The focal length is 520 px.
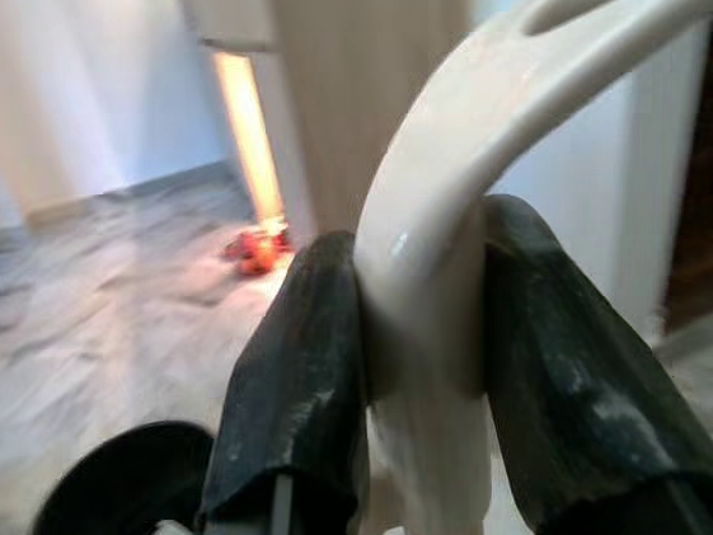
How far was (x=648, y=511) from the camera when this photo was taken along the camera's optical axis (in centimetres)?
7.6

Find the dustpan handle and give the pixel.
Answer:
(449, 192)

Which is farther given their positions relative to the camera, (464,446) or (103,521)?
(103,521)

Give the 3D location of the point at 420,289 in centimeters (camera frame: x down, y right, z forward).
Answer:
(0.3, 0.8, 6.7)

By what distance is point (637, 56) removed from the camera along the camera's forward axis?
0.079 metres

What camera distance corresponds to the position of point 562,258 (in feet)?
0.246

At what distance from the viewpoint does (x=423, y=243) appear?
0.212ft

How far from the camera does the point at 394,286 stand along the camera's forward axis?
6.9 cm

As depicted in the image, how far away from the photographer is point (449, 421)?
84mm

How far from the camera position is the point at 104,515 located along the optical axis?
87.0 centimetres

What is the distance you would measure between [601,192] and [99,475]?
1003mm

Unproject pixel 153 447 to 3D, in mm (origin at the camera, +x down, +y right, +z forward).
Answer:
(310, -350, 891)

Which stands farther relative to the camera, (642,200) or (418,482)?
(642,200)

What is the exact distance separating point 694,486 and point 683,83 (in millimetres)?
999

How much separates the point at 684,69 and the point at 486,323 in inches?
39.70

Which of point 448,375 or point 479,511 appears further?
point 479,511

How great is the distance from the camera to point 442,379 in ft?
0.252

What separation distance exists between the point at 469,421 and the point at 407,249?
0.036 meters
